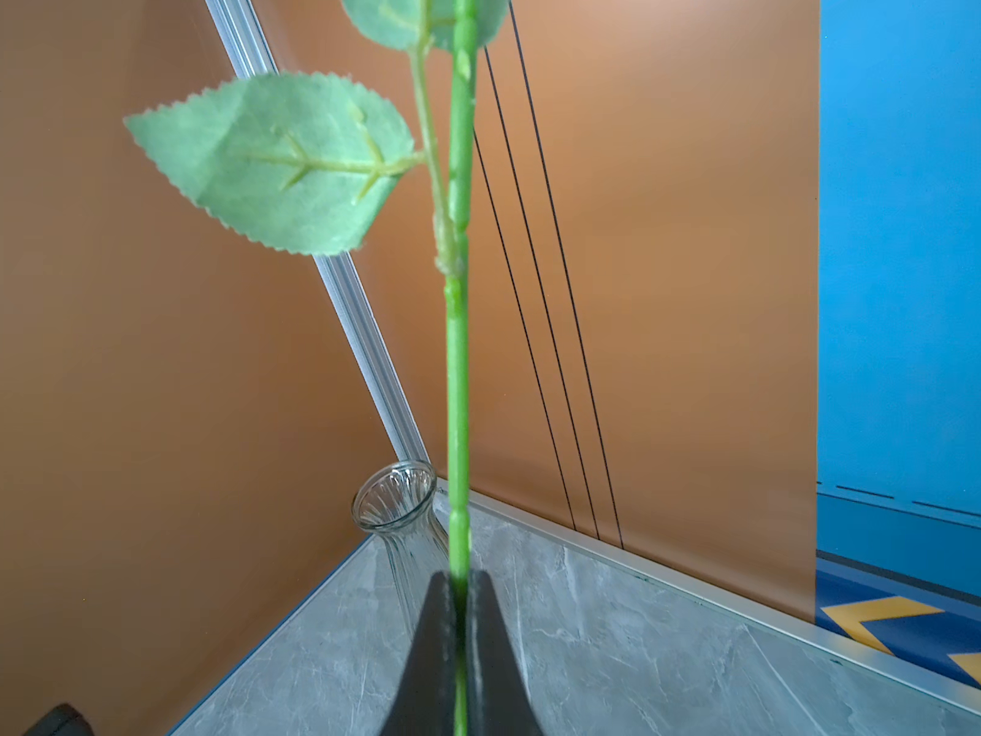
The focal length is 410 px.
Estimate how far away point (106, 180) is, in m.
0.501
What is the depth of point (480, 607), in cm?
7.9
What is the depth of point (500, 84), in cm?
39.2
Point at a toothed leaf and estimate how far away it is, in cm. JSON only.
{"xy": [288, 151], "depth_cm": 8.8}
